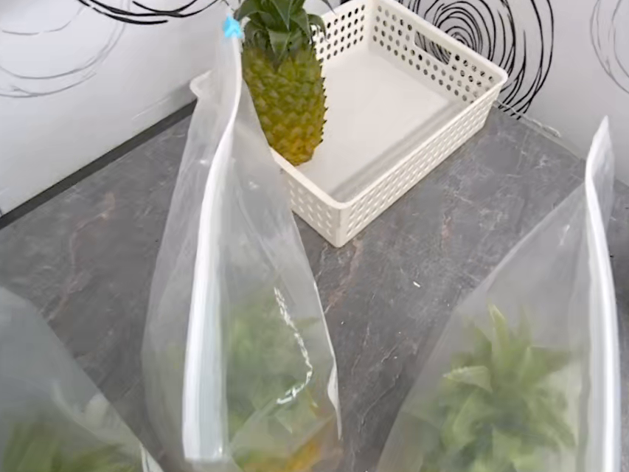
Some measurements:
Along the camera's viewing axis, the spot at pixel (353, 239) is 589 mm out.
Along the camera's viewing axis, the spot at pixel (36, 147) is 615 mm out.
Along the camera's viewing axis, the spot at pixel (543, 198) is 635 mm out.
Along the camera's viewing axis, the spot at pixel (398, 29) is 747 mm out.
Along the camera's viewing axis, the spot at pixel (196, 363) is 176 mm out.
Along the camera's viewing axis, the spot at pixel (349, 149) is 672 mm out.
